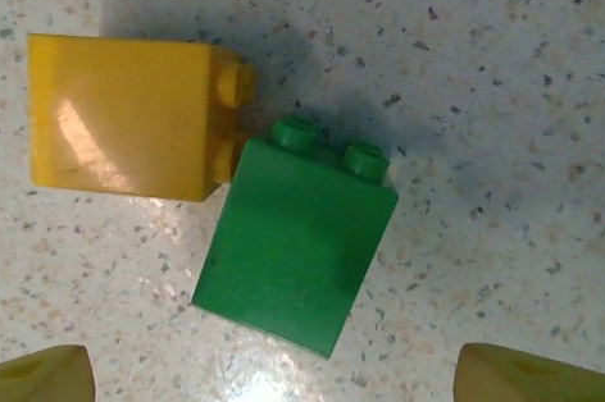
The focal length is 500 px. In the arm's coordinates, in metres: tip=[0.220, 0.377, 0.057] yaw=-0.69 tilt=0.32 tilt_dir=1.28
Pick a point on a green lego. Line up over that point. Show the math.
Green lego: pixel (309, 208)
Where the gripper would land: (279, 337)
Offset right in the image ≈ 0.006 m
Offset up in the image ≈ 0.027 m
Image right, in the arm's axes = (cos(yaw), sin(yaw)) = (cos(-0.69), sin(-0.69)) = (0.771, -0.637)
Image up, in the arm's axes = (-sin(yaw), cos(yaw)) = (0.637, 0.771)
Move = offset right × image right + offset up × image up = 0.006 × (0.771, -0.637) + 0.027 × (0.637, 0.771) = (0.022, 0.017) m
Target = tip + move = (0.220, 0.377) + (0.022, 0.017) = (0.242, 0.394) m
Length of the move = √(0.022² + 0.017²) = 0.028 m
Lined up already (within 0.02 m)? 0.028 ≥ 0.02, so no
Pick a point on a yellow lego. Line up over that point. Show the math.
Yellow lego: pixel (132, 115)
Where the gripper would land: (279, 337)
Offset right in the image ≈ -0.030 m
Offset up in the image ≈ 0.045 m
Image right, in the arm's axes = (cos(yaw), sin(yaw)) = (cos(-0.69), sin(-0.69)) = (0.771, -0.637)
Image up, in the arm's axes = (-sin(yaw), cos(yaw)) = (0.637, 0.771)
Move = offset right × image right + offset up × image up = -0.030 × (0.771, -0.637) + 0.045 × (0.637, 0.771) = (0.006, 0.054) m
Target = tip + move = (0.220, 0.377) + (0.006, 0.054) = (0.226, 0.431) m
Length of the move = √(0.006² + 0.054²) = 0.054 m
Lined up already (within 0.02 m)? 0.054 ≥ 0.02, so no
